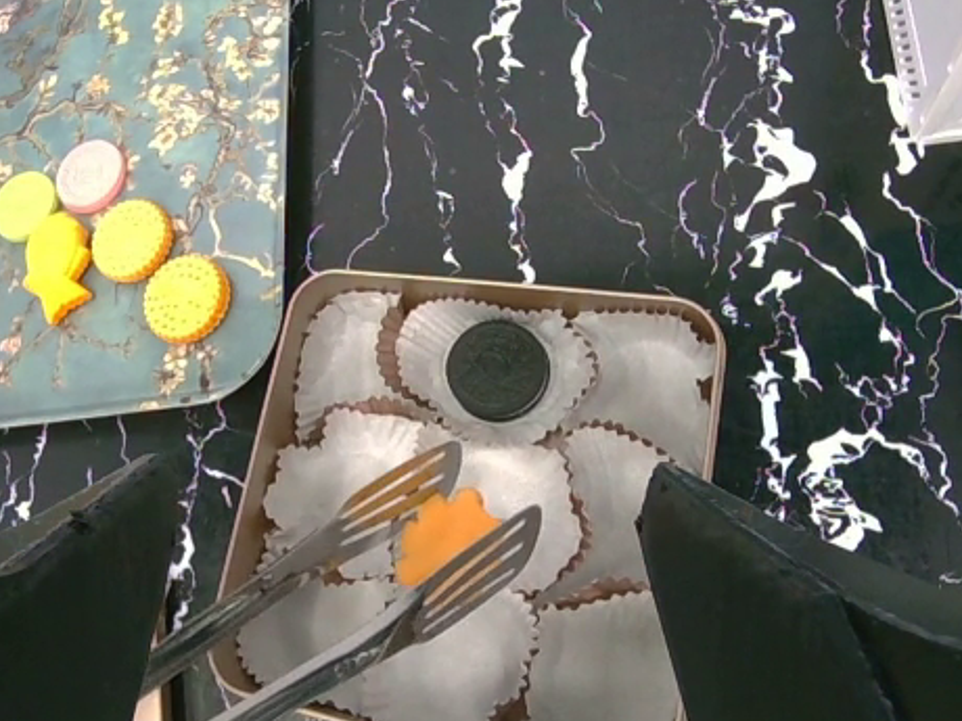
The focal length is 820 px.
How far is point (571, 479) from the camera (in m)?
0.340
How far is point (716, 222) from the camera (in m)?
0.380
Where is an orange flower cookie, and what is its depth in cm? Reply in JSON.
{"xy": [185, 304], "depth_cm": 42.8}
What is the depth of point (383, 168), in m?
0.439
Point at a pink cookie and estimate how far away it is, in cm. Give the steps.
Position in the image: (93, 174)
Opposite edges: (63, 205), (117, 150)
Size in the image = sqrt((117 - 63)^2 + (205 - 150)^2) = 77 px
Real size ≈ 4.5 cm
Depth = focal length * real size / size in the image = 820 * 4.5 / 77 = 47.9 cm
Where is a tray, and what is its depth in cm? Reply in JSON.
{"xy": [70, 7], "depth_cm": 53.3}
